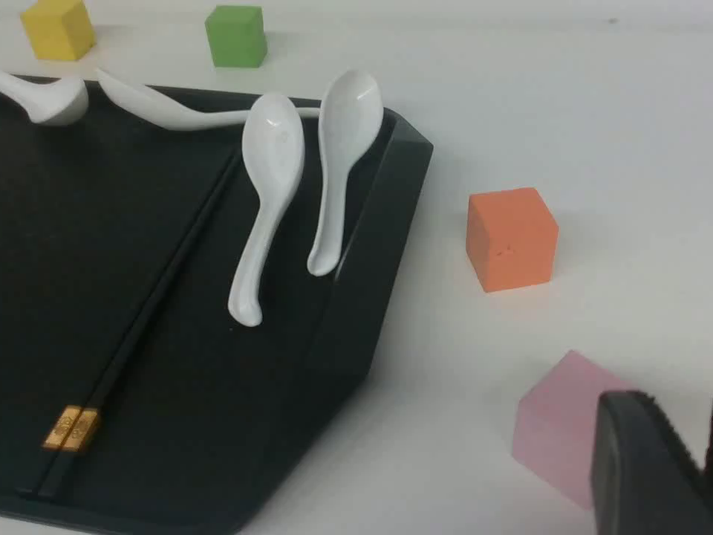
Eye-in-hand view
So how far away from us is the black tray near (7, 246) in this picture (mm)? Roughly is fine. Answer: Around 363mm.
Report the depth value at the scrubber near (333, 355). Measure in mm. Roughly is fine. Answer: I can't spot any scrubber.
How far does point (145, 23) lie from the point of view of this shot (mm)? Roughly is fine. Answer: Looks like 593mm.
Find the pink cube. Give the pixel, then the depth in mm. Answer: (557, 431), 230mm
